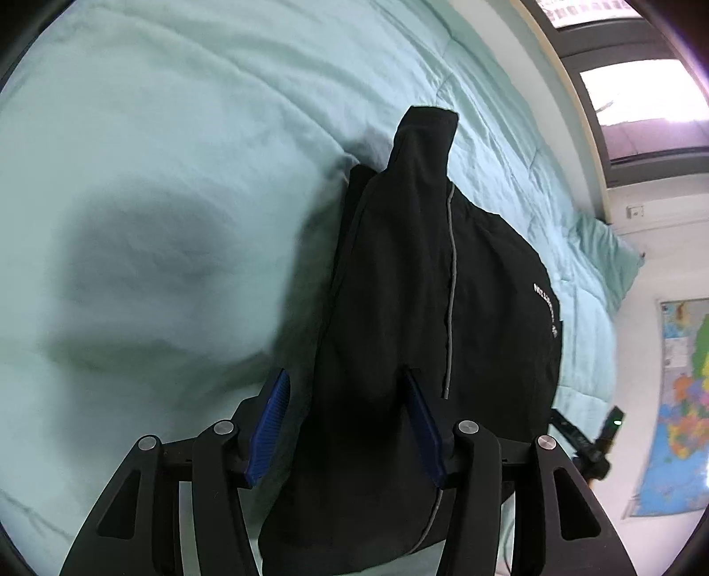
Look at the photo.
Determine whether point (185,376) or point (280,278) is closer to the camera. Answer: Point (185,376).
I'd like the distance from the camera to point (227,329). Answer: 0.146 meters.
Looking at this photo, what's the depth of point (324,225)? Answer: 0.190 meters.
